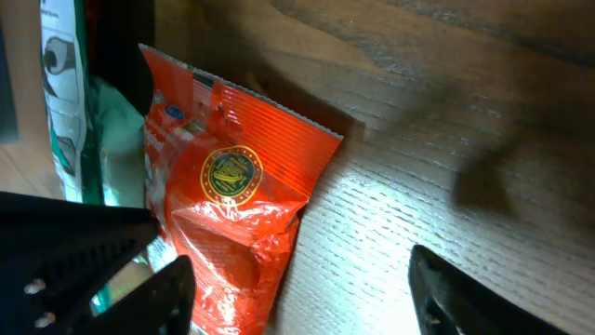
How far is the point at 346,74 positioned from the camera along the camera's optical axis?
11.8 centimetres

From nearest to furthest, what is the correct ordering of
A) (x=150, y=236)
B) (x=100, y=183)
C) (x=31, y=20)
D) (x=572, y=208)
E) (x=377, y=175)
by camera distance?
(x=572, y=208) < (x=377, y=175) < (x=150, y=236) < (x=100, y=183) < (x=31, y=20)

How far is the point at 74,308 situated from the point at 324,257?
0.394 feet

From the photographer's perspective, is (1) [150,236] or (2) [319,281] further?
(1) [150,236]

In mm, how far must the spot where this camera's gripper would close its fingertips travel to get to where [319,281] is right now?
62

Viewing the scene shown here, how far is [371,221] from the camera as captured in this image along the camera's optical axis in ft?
0.418

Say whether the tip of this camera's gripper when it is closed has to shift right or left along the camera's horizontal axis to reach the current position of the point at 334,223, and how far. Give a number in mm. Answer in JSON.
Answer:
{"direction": "right", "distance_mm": 18}

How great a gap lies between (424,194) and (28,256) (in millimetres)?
153

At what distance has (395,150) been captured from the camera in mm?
114

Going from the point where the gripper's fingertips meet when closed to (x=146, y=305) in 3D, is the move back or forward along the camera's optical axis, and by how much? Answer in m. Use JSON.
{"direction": "back", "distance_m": 0.029}

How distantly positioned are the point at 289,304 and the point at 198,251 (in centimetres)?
6.0

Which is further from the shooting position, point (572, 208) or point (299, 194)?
point (299, 194)

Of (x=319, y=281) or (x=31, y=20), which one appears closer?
(x=319, y=281)

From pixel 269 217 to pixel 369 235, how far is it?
44mm

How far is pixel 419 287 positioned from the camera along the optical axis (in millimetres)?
87

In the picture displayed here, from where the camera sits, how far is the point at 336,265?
0.469ft

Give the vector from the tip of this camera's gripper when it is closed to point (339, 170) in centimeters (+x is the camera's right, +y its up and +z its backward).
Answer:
(2.0, 3.3, -3.5)

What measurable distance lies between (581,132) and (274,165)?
101 mm

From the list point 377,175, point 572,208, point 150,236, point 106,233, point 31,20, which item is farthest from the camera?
point 31,20

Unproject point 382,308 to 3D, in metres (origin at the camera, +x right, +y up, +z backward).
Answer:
(0.039, -0.063, -0.134)

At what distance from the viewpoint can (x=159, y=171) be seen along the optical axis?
15.6 centimetres

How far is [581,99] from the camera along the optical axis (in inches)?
3.23

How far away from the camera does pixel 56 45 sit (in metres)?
0.169

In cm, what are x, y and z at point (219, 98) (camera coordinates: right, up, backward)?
(-3.3, 3.0, -13.4)

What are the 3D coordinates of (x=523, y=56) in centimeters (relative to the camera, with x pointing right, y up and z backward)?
(6.7, 3.2, -8.7)

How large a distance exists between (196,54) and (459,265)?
0.523 feet

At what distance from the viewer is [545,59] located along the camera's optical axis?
0.276 ft
